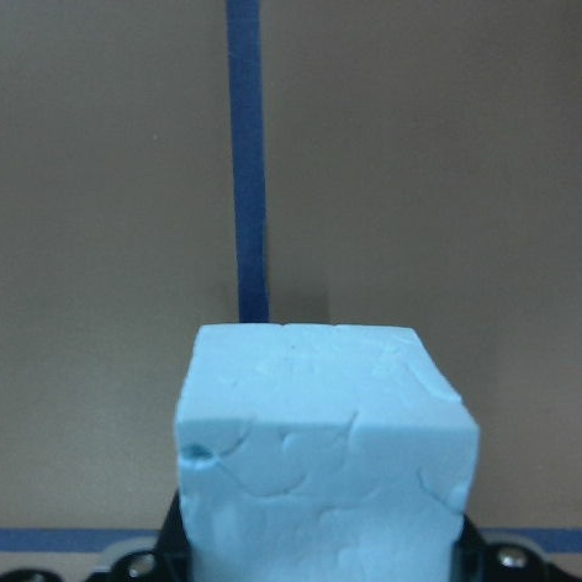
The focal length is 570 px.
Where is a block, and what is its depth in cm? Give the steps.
Position in the image: (327, 438)
Edges: (178, 458), (476, 458)
Span in pixels = 476 - 178 = 298 px
Actual span ≈ 6.0 cm
Distance from the camera = focal length * actual span / span in pixels = 570 * 6.0 / 298 = 11.5 cm
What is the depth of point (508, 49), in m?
0.17
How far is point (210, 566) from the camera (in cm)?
11.3
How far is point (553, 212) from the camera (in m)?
0.18
